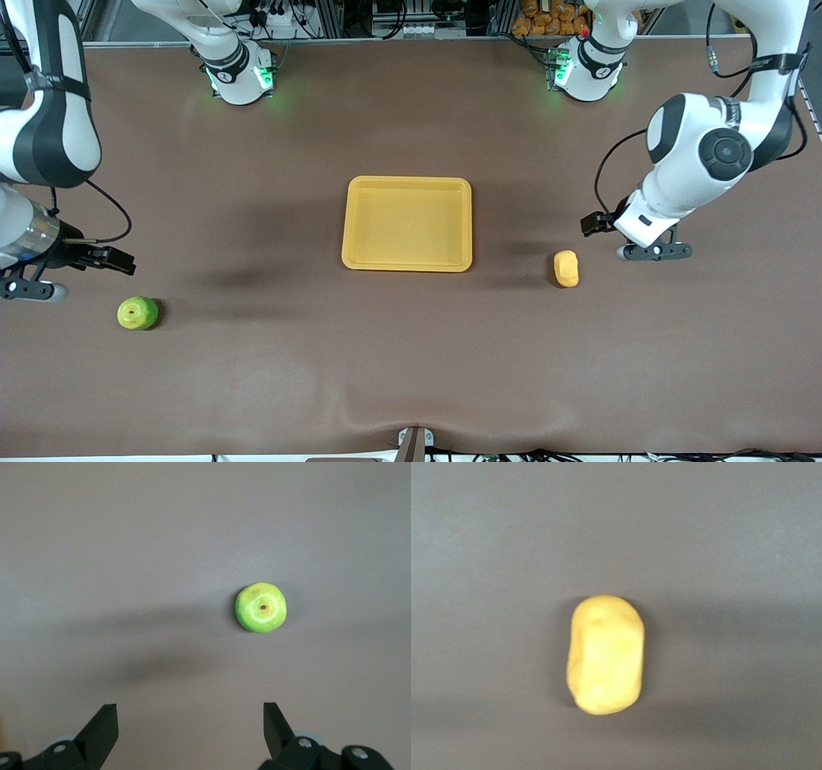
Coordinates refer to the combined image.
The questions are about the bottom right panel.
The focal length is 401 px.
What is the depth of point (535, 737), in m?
0.351
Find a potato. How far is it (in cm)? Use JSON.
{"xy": [605, 653], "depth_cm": 28.3}
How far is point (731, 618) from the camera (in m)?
0.331
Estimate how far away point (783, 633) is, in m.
0.335
